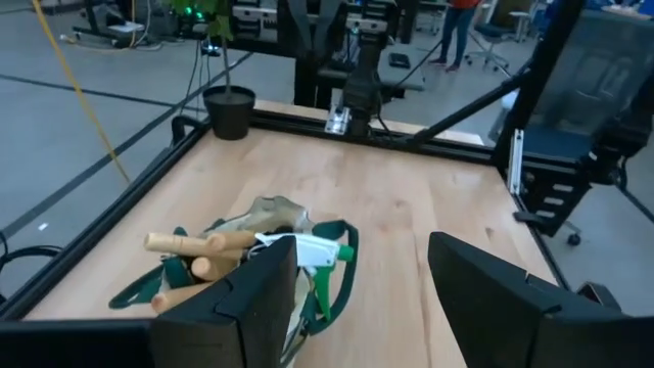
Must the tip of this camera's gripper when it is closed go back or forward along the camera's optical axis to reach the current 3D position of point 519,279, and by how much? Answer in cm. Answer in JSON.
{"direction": "back", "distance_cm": 3.9}

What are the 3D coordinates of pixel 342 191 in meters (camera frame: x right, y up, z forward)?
(0.027, -0.009, 0.680)

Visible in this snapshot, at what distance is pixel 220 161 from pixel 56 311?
0.394 metres

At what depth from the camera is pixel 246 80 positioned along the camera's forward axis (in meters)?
3.472

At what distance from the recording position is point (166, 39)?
15.389 feet

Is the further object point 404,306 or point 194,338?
point 404,306

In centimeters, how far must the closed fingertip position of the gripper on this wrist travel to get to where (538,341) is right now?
5.9

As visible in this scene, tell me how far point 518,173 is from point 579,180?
0.671 ft

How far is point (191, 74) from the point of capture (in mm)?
3652

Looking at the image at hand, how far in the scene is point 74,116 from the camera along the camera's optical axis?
261.2 centimetres

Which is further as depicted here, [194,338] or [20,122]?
[20,122]

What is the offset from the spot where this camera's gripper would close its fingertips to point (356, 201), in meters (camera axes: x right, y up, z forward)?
(0.042, -0.009, 0.546)

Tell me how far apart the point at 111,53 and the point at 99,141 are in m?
2.230

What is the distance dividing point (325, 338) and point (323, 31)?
1.179 feet

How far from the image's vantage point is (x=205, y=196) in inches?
24.35

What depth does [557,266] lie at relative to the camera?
569 millimetres

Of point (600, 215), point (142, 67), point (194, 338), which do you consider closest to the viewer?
point (194, 338)

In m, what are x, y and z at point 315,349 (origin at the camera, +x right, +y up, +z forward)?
(-0.017, -0.198, 0.403)

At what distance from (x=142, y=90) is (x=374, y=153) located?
315.3 cm

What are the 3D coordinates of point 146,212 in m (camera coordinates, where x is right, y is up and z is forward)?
(-0.315, -0.043, 0.567)

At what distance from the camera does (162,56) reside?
403.2 cm

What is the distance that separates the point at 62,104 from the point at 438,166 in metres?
3.234

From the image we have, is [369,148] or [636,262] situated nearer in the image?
[369,148]

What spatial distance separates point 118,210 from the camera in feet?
1.778

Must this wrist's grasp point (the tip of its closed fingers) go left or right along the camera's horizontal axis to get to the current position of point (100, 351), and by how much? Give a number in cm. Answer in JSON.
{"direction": "left", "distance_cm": 3.5}

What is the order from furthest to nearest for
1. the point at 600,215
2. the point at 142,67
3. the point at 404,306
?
the point at 142,67, the point at 600,215, the point at 404,306

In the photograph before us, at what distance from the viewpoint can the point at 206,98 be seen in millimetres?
768
